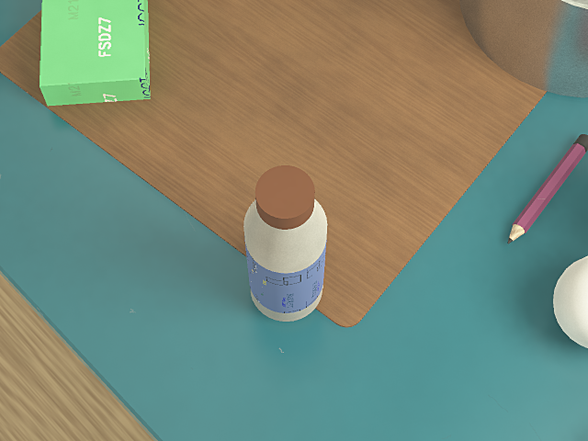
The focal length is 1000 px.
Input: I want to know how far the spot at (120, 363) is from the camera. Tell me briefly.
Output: Estimated at 60 cm.
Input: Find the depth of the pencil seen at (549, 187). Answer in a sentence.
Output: I'd say 64 cm.
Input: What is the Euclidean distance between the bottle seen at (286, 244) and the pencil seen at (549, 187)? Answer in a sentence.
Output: It comes to 21 cm.
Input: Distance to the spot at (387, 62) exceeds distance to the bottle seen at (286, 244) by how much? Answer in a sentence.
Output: I'd say 17 cm.
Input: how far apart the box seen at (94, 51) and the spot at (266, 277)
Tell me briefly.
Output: 22 cm
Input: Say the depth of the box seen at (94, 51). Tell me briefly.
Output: Maybe 66 cm.
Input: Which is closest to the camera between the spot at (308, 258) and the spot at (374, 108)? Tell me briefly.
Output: Looks like the spot at (308, 258).
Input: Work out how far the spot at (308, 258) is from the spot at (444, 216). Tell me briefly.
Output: Around 14 cm, point to point.
